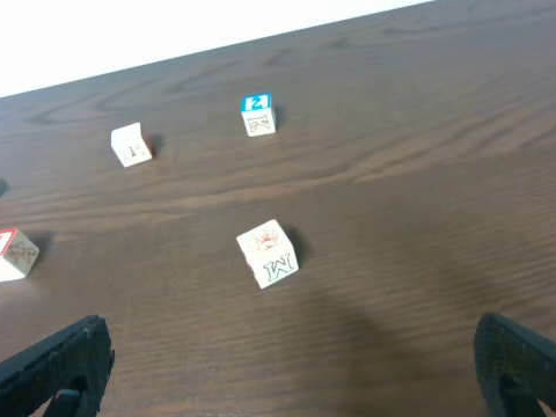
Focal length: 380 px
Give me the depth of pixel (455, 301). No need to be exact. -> About 0.23 m from the camera.
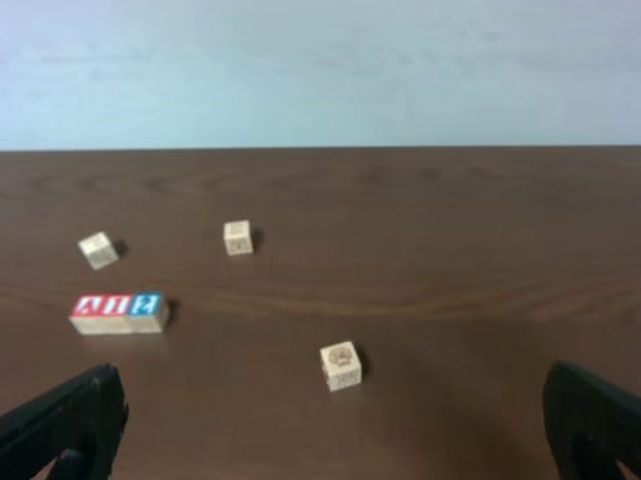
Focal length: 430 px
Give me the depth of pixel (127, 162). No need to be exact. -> About 0.72 m from the camera.
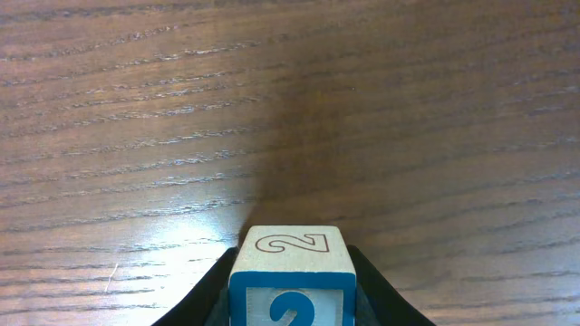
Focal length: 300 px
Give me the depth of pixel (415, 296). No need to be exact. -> About 0.10 m from the camera.
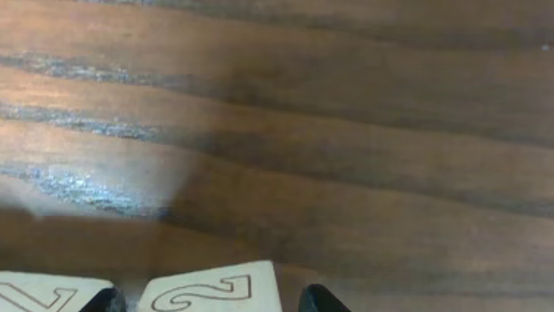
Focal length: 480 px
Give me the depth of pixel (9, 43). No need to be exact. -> About 0.10 m from the camera.
